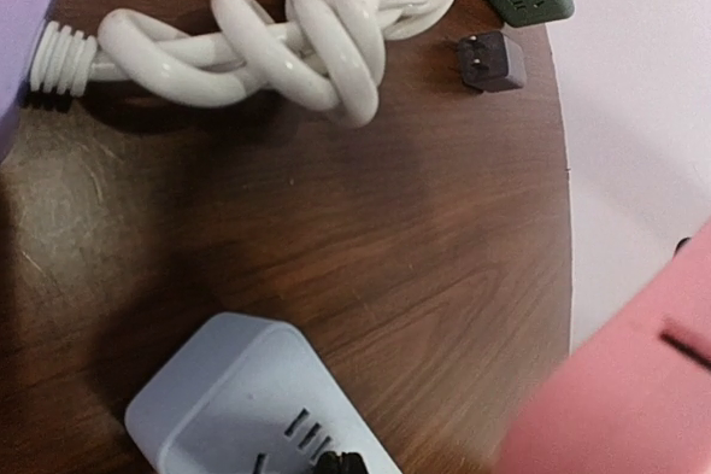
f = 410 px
In top-left-origin pixel coordinates, would checking whether the y of the dark grey plug exceeds the y of the white power strip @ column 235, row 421 return true? Answer: no
If this photo were printed on thin paper and held up to a light, would the dark grey plug look to the left or right of the white power strip when seen from the front? Answer: right
Relative to the dark grey plug, which way, right or left in the camera view, is the gripper's sideways misalignment? Answer: left
Does the right side of the frame lie nearer to the white power strip than the left side does? Answer: no
